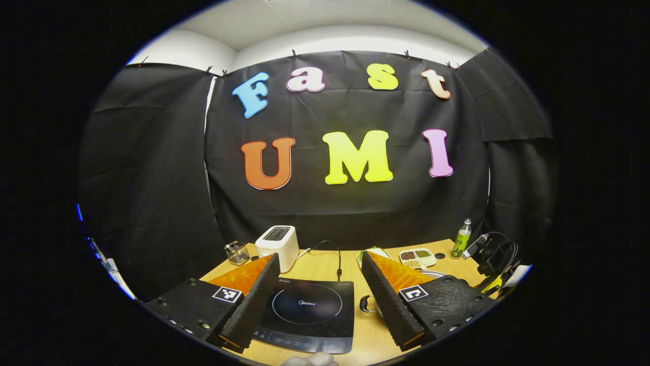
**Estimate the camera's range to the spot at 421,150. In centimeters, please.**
69.2 cm

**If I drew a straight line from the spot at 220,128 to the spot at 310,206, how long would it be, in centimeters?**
75.4 cm

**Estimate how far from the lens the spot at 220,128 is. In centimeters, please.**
77.2 cm

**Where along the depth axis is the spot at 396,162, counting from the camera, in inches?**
28.4 in

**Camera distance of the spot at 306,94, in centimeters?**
73.5 cm

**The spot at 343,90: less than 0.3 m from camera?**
No

